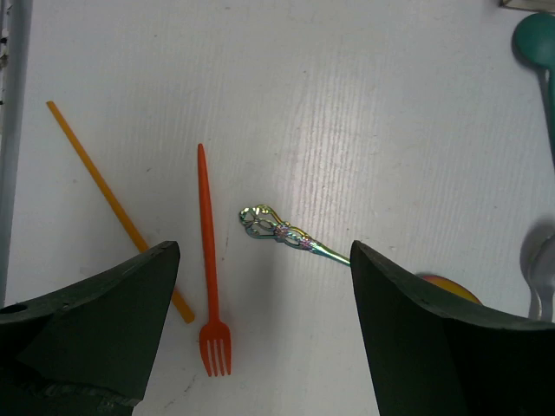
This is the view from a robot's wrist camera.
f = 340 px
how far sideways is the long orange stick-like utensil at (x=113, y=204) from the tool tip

11.5 cm left.

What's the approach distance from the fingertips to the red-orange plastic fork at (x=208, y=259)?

Roughly 5.2 cm.

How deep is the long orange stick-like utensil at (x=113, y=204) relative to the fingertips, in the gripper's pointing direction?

Roughly 7.9 cm.

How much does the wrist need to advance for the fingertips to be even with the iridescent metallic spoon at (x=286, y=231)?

Roughly 7.1 cm.

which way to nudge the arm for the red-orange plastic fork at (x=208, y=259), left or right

Left.

